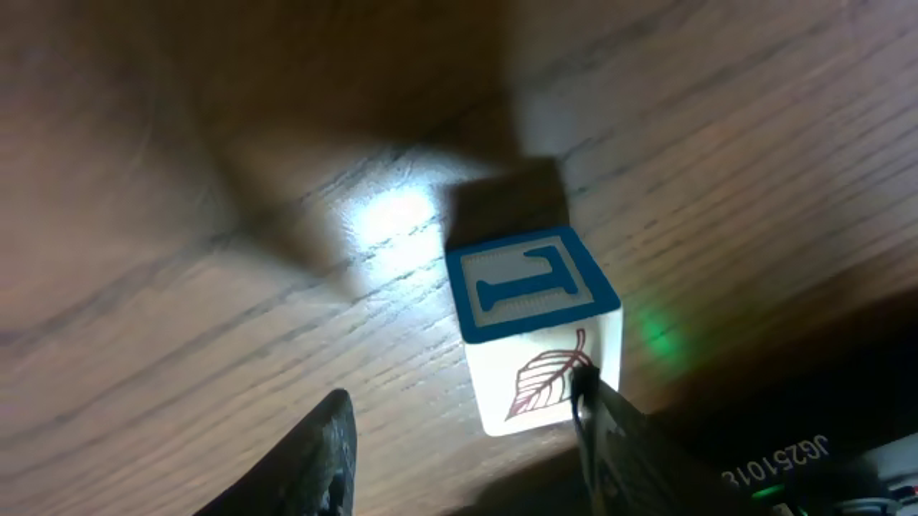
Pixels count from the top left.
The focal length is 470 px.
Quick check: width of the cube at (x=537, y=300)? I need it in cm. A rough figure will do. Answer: 3
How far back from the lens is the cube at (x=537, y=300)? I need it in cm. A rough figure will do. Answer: 9
